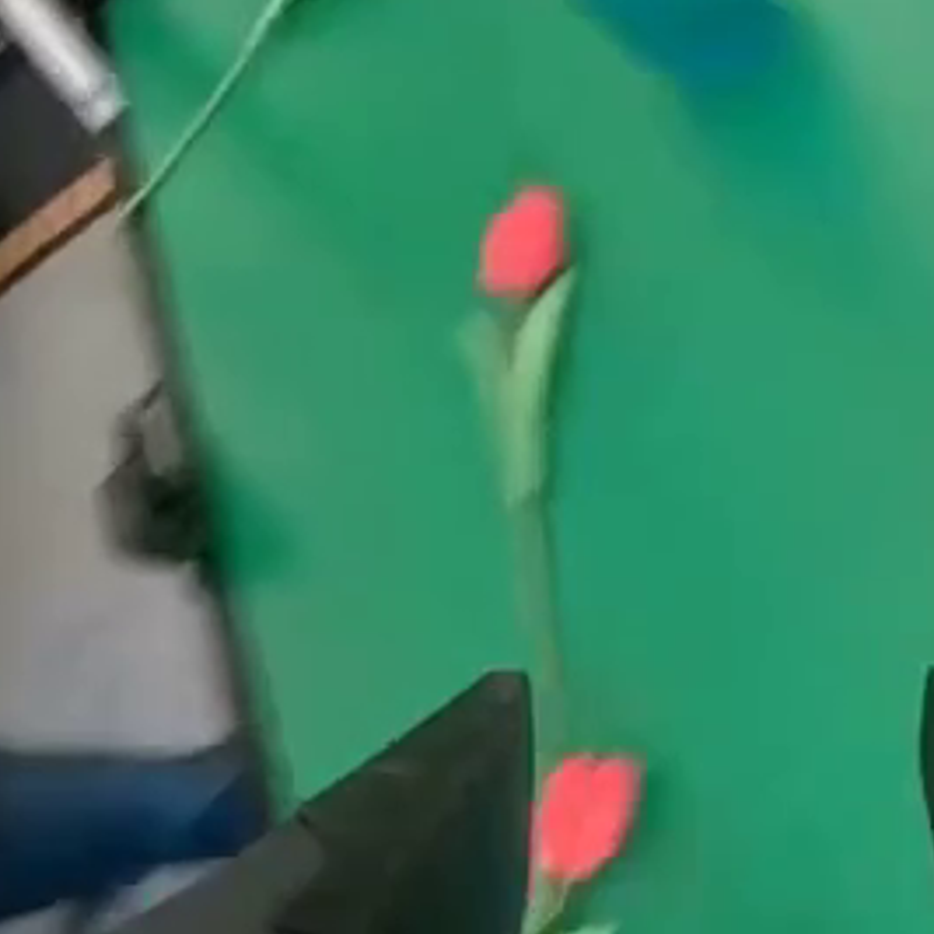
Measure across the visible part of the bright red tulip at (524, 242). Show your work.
Actual size: about 5.6 cm
Edges: (524, 190), (524, 299)
Apparent size = 299 - 190 = 109 px
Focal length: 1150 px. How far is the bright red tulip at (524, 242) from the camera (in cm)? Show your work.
Distance from the camera = focal length * actual size / apparent size = 1150 * 5.6 / 109 = 59.1 cm
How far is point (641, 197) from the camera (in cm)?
54.4
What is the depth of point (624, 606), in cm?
49.7
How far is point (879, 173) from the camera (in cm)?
49.0
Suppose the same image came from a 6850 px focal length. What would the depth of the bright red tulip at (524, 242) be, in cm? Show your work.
Distance from the camera = focal length * actual size / apparent size = 6850 * 5.6 / 109 = 351.9 cm
